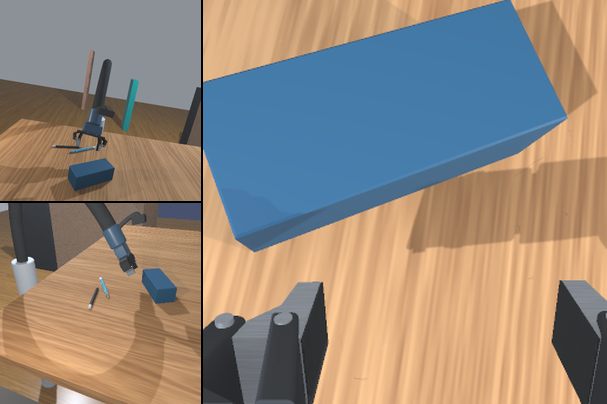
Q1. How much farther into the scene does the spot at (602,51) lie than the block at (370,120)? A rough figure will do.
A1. 9 centimeters

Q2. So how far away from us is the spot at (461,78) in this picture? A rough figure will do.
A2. 17 centimeters

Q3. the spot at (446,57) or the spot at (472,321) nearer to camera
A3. the spot at (446,57)

